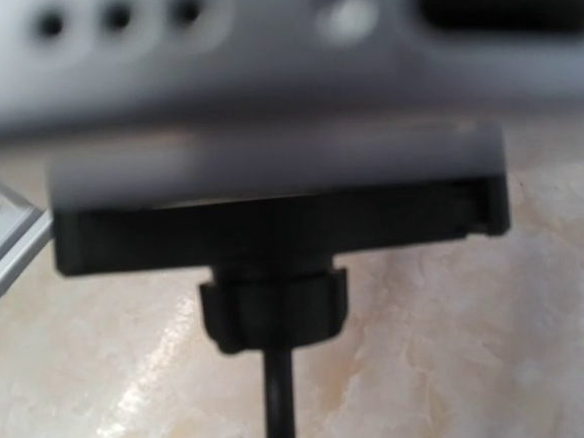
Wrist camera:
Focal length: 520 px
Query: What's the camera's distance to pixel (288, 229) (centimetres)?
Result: 8.8 cm
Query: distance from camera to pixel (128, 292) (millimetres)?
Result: 271 mm
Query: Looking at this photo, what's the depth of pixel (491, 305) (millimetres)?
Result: 276 mm
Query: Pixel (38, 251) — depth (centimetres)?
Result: 28.4 cm
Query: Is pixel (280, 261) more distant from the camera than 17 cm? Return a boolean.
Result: False
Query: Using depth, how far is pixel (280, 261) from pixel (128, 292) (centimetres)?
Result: 20.3 cm
